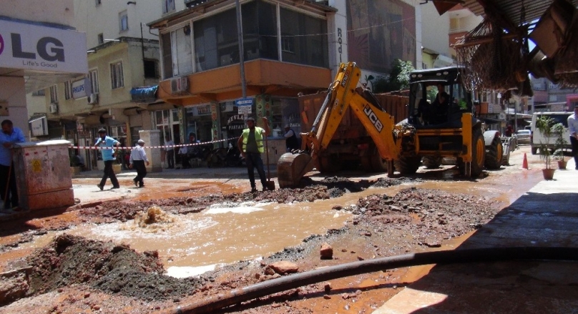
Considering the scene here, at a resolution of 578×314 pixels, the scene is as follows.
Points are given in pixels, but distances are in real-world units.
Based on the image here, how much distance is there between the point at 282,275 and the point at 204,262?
1211mm

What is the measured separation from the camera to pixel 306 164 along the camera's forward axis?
31.2 ft

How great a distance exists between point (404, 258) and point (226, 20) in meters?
16.4

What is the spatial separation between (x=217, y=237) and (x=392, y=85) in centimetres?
1729

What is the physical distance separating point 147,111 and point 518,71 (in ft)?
73.1

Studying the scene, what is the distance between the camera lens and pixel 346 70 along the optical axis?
10.0m

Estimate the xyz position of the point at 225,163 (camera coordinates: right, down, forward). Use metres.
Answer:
(-2.84, 0.29, 19.20)

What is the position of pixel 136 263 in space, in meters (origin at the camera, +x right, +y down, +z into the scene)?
(-1.53, 1.07, 4.29)

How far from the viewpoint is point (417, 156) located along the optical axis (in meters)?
11.1

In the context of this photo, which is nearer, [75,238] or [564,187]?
[75,238]

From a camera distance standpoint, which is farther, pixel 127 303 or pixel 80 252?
pixel 80 252

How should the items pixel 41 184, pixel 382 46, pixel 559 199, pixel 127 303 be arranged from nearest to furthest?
pixel 127 303 → pixel 559 199 → pixel 41 184 → pixel 382 46

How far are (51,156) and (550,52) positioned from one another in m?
8.05

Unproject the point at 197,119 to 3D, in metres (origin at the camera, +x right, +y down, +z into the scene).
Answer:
(-4.65, -1.92, 21.61)

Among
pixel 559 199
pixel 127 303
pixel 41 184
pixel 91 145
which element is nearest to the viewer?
pixel 127 303

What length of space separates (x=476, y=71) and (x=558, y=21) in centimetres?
100

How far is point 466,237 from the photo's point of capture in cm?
500

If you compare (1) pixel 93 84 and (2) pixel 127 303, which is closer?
(2) pixel 127 303

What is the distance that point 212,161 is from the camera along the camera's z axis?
19594 mm

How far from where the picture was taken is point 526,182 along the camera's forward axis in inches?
369

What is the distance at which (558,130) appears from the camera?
10523mm

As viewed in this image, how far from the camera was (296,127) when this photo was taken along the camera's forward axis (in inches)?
755

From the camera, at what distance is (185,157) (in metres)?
20.8
